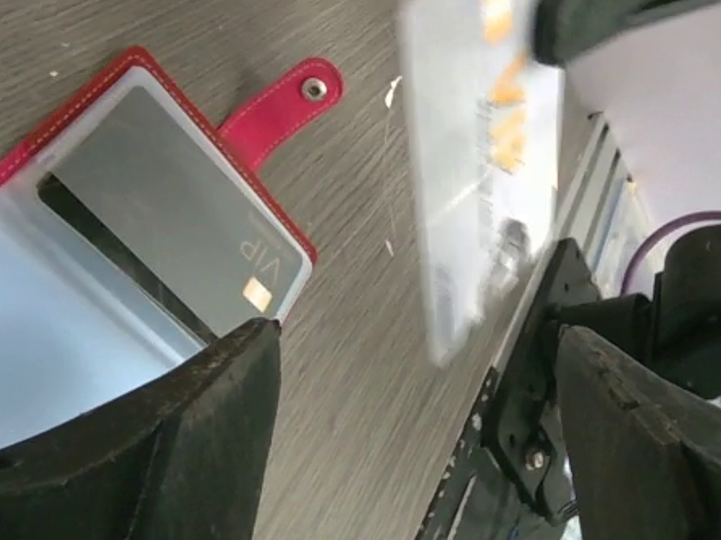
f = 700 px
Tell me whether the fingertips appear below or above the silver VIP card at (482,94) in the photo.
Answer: Below
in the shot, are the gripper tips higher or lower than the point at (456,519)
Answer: Higher
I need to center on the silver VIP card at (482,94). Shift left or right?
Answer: Right
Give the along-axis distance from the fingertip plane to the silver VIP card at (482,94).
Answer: 0.024m
